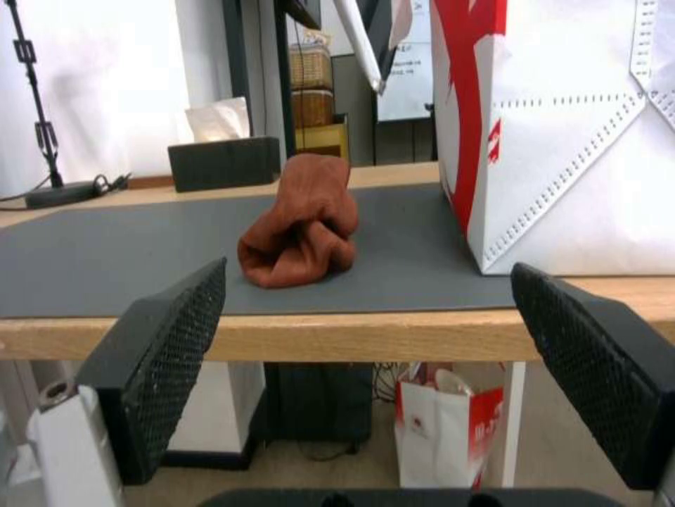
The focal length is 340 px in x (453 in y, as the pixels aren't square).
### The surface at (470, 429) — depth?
about 90.5 centimeters

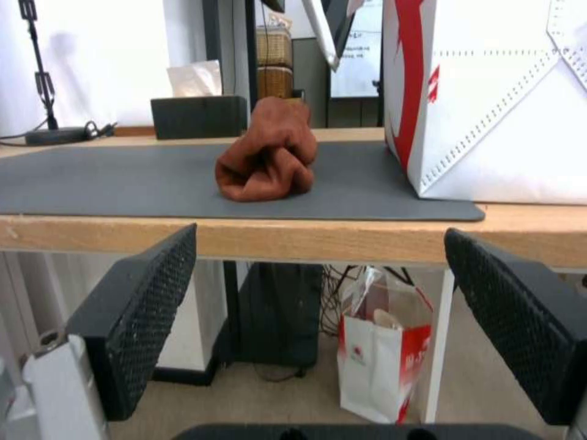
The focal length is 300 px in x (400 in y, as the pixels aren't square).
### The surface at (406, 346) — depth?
about 92.2 centimeters

